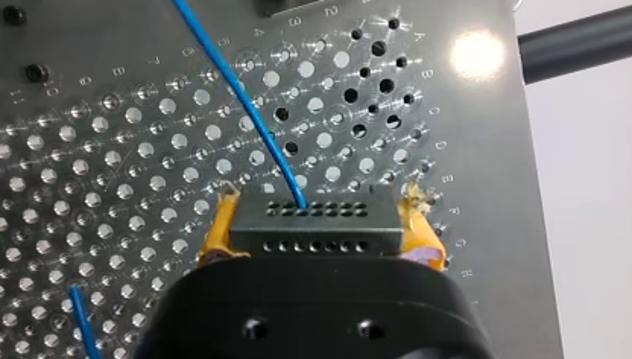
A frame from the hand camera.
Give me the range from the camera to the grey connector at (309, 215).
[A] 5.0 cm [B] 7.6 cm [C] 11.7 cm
C
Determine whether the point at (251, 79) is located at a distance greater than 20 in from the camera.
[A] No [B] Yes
A
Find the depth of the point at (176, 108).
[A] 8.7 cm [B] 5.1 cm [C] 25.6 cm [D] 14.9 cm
C
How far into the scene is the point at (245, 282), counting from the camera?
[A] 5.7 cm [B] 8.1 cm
B
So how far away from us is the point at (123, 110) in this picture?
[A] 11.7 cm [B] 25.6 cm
B
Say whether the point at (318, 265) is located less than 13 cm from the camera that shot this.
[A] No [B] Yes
B
